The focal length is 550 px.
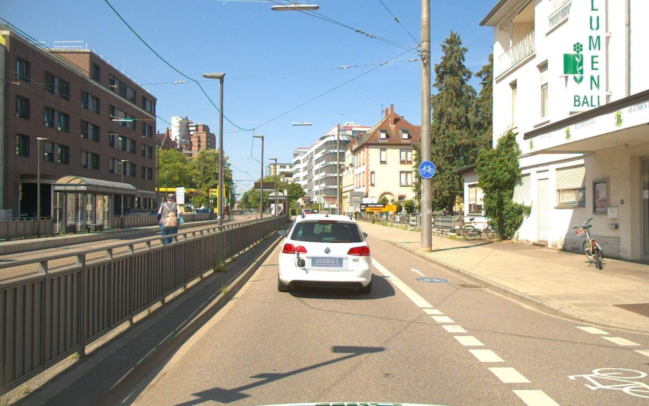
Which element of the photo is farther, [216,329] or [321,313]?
[321,313]

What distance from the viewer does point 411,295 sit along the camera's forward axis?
10.5 meters

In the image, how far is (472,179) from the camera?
29.9 meters

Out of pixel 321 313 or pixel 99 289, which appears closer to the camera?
pixel 99 289

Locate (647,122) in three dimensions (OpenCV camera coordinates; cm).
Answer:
(642, -147, 1103)

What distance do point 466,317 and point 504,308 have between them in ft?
3.80

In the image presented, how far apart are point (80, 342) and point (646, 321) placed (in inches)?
285

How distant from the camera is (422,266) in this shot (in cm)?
1637

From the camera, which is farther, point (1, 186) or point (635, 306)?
point (1, 186)

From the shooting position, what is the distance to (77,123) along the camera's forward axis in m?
54.2

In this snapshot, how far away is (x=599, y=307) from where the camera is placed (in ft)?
28.8

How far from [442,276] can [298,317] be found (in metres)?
6.74

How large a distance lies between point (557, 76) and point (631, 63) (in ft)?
6.68

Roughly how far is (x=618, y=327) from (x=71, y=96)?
5512 cm

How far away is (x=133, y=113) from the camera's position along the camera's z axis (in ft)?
234

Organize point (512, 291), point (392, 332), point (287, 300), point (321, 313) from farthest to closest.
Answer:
point (512, 291) > point (287, 300) > point (321, 313) > point (392, 332)

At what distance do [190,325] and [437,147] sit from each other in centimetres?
4039

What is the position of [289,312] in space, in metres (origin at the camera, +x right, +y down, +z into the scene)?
(-0.63, 1.70, 8.62)

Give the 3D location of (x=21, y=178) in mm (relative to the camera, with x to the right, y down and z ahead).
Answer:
(-26992, -1729, 47761)

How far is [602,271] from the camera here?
1274 cm

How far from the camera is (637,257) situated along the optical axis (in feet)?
50.3

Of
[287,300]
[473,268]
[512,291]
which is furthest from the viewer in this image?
[473,268]

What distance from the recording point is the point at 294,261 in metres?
9.12
